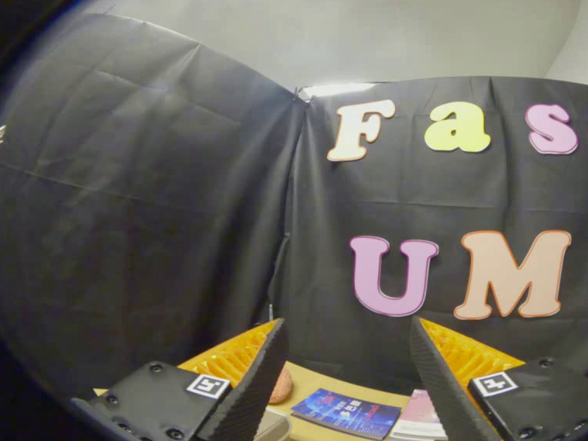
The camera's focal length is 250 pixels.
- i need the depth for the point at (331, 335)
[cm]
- 86.6 centimetres
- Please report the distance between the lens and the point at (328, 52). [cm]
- 90.9 centimetres
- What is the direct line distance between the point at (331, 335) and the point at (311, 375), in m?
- 0.204 metres
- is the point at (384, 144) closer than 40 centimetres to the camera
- No
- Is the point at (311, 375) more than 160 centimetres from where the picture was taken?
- No
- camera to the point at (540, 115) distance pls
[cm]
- 43.9 centimetres
